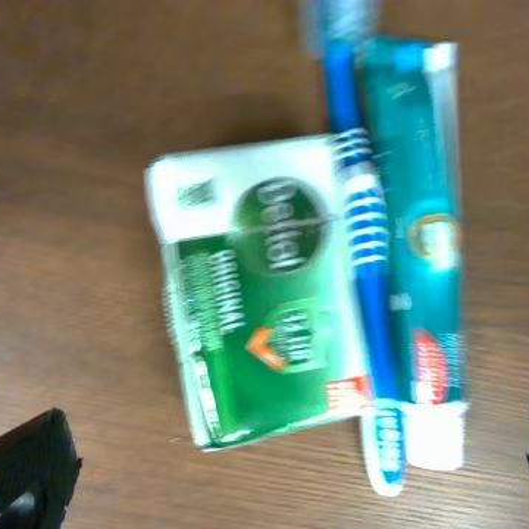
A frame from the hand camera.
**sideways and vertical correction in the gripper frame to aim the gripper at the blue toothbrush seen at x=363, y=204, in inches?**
0.7 inches to the right / 0.8 inches up

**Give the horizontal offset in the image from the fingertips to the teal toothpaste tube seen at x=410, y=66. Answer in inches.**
1.4 inches to the right

